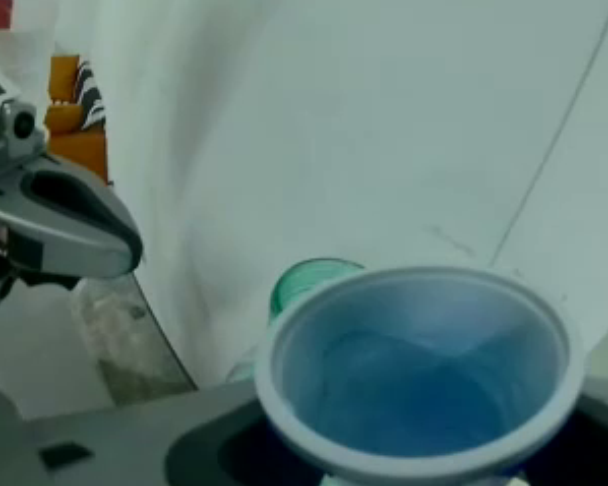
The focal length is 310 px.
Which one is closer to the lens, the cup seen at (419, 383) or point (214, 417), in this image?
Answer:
Point (214, 417)
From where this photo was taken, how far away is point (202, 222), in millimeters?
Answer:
573 millimeters
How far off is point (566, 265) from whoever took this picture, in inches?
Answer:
5.7 inches
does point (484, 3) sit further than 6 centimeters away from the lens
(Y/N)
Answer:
Y
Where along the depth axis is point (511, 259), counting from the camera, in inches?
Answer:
6.9 inches
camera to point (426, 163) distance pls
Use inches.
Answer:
8.3 inches
